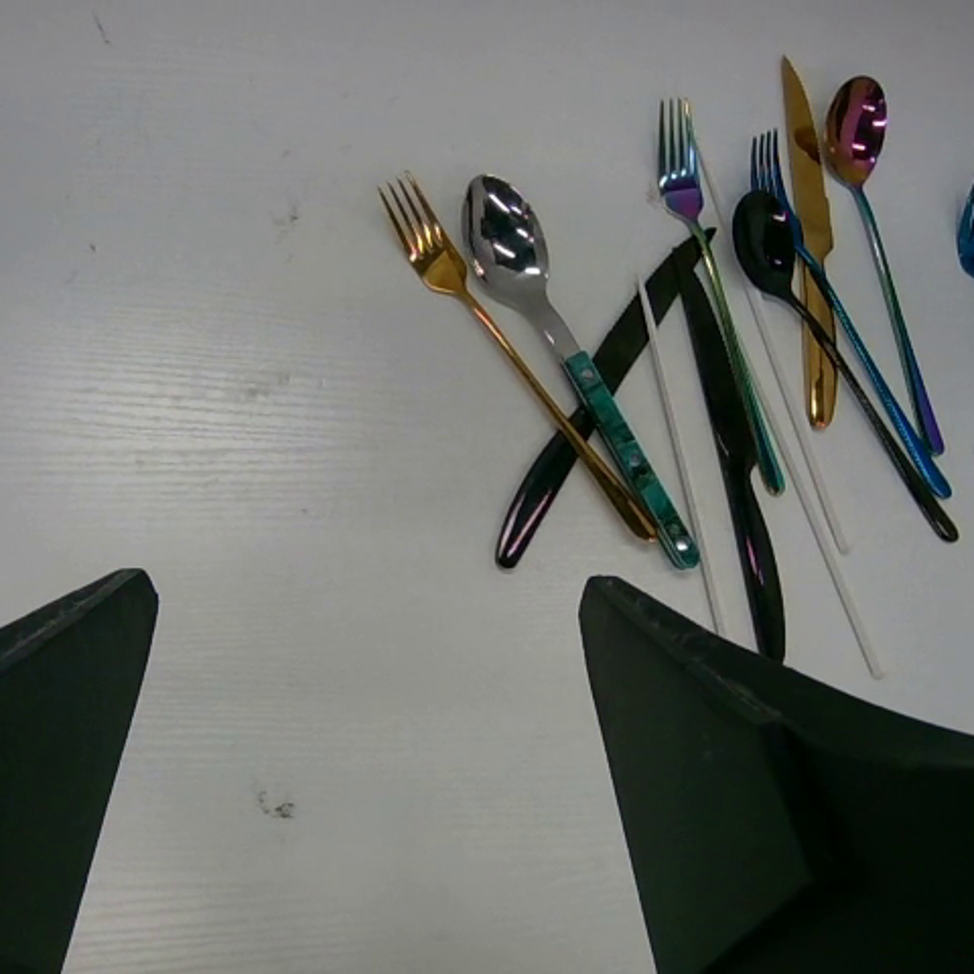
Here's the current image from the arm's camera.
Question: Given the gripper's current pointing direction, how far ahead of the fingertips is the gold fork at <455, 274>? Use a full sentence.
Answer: The remaining forward travel before the fingers are even with the gold fork at <455, 274> is 10 in.

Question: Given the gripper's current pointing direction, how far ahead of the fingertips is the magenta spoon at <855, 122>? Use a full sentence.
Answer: The remaining forward travel before the fingers are even with the magenta spoon at <855, 122> is 13 in.

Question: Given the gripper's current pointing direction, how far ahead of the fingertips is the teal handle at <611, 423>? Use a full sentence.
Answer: The remaining forward travel before the fingers are even with the teal handle at <611, 423> is 7 in.

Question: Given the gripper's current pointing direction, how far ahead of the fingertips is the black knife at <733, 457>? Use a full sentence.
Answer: The remaining forward travel before the fingers are even with the black knife at <733, 457> is 7 in.

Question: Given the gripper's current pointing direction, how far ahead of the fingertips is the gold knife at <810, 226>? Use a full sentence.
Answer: The remaining forward travel before the fingers are even with the gold knife at <810, 226> is 12 in.

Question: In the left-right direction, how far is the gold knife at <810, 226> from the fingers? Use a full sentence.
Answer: The off-center distance of the gold knife at <810, 226> from the gripper centerline is 9 in to the right.

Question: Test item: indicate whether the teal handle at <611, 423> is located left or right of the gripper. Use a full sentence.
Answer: Relative to the end effector, the teal handle at <611, 423> falls on the right.

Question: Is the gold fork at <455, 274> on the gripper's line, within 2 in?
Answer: no

